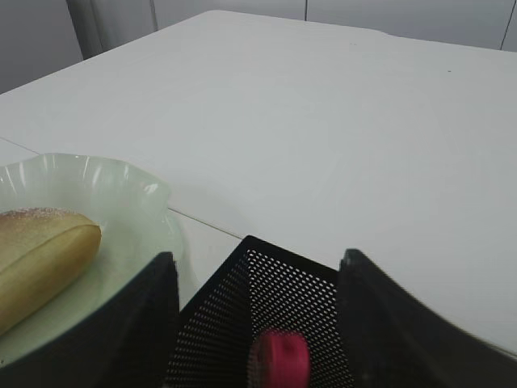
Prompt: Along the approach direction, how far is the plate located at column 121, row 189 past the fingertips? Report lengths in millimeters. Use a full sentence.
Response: The approach depth from the fingertips to the plate located at column 121, row 189 is about 203 millimeters.

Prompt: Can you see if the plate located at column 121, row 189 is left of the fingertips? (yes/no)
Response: Yes.

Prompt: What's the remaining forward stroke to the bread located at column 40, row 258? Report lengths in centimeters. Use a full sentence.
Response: The approach depth from the fingertips to the bread located at column 40, row 258 is about 11.9 centimeters.

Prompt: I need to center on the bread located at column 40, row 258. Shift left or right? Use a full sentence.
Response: To center on the bread located at column 40, row 258, the arm must translate left.

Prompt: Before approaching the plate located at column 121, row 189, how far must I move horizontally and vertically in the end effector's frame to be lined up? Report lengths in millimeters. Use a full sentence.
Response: To line the gripper up with the plate located at column 121, row 189 in its own frame, it should move 109 millimeters left and 73 millimeters down.

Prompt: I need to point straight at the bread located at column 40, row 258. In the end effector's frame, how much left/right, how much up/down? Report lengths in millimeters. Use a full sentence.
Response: The in-plane displacement from the gripper axis to the bread located at column 40, row 258 amounts to 138 millimeters left and 81 millimeters down.

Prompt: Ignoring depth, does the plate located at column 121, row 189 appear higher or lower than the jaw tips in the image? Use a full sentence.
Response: The plate located at column 121, row 189 is higher in the image.

